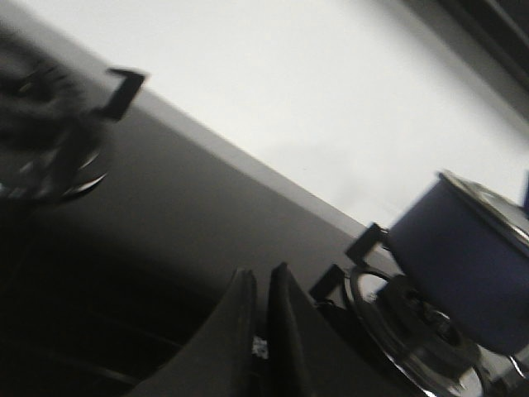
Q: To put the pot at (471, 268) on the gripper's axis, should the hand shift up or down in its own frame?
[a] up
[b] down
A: [b] down
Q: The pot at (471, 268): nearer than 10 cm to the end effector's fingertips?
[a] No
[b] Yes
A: [a] No
